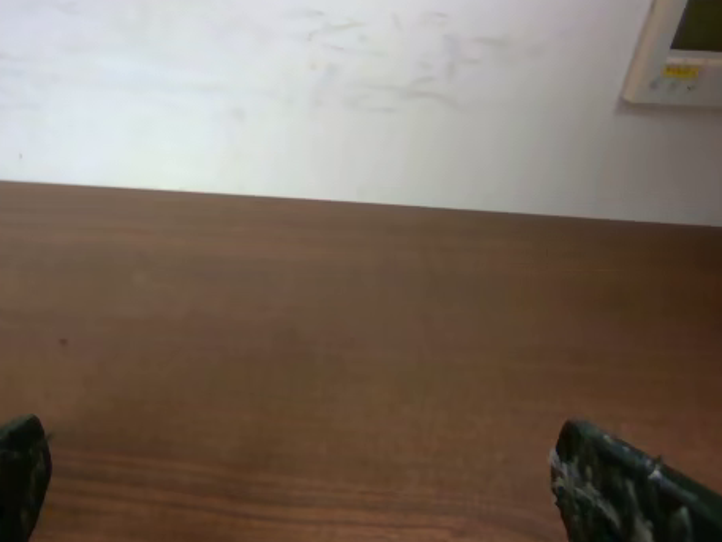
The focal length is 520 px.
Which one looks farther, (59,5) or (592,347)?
(59,5)

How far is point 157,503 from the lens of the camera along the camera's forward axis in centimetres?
26.0

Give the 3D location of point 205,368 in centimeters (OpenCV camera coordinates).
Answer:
(-11.0, 6.8, 35.1)

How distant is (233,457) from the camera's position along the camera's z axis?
0.956 feet

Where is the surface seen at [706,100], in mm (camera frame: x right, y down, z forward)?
(364, -181, 585)

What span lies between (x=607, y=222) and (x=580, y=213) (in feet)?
0.113

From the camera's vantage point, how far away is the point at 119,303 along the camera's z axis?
15.84 inches

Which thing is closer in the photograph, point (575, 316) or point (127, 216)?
point (575, 316)

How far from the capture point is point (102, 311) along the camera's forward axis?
39.1 cm

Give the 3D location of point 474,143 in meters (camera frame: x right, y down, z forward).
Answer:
(0.126, -0.145, 0.601)

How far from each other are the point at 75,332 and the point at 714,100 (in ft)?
2.189

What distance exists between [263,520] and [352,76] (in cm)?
44.9

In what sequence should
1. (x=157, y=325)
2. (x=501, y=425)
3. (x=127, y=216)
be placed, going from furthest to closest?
(x=127, y=216) > (x=157, y=325) > (x=501, y=425)

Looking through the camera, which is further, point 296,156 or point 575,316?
point 296,156

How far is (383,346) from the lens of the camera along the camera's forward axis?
1.306 feet

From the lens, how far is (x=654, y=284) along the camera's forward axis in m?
0.533

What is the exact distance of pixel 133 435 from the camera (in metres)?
0.294

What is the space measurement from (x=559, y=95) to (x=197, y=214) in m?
0.417

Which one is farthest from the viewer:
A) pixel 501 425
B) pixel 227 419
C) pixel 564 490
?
pixel 501 425

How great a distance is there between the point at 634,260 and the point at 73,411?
546 mm

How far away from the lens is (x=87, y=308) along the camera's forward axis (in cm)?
39.1

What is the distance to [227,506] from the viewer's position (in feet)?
0.869

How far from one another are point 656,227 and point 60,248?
670mm
